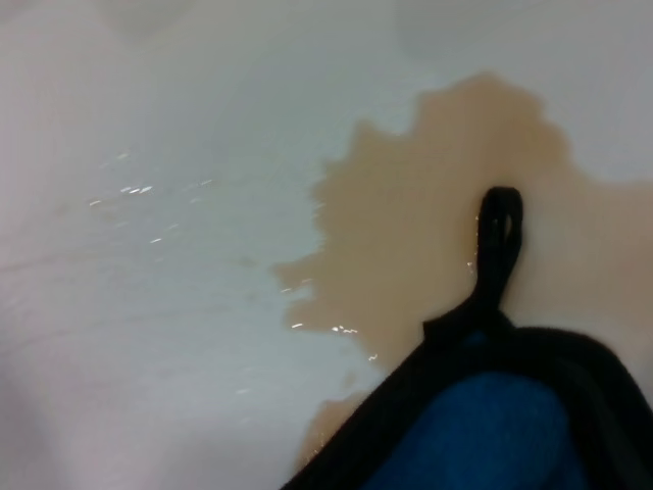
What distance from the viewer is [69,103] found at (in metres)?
0.260

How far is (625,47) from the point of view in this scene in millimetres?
222

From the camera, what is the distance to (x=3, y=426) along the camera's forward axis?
0.238 meters

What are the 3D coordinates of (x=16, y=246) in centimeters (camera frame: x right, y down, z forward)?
(-12.6, 0.0, 24.8)

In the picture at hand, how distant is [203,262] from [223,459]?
72mm

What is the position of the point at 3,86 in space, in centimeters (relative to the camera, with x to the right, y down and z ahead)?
(-14.1, -6.9, 26.7)

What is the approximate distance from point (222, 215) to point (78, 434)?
0.319 feet

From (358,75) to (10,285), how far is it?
159mm

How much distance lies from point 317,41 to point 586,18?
0.098 metres

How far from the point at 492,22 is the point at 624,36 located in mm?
47

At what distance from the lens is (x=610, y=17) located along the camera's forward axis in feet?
0.732

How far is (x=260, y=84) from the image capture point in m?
0.244

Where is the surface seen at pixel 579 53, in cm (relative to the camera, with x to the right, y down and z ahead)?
(8.8, -6.9, 22.3)

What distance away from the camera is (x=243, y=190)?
0.237 metres

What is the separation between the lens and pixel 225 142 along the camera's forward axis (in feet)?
0.801

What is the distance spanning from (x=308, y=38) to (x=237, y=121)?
0.140 ft

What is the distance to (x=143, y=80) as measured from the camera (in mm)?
252

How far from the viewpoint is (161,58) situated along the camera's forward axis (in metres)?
0.252
